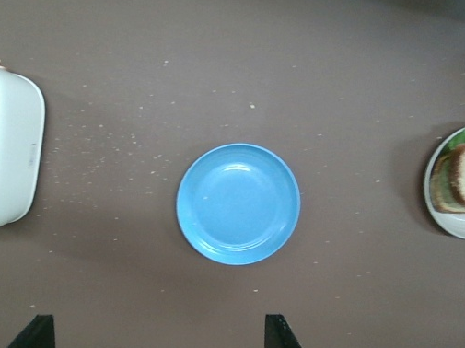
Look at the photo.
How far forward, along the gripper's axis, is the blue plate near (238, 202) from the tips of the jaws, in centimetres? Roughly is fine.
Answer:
About 43 cm, forward only.
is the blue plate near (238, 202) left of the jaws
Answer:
No
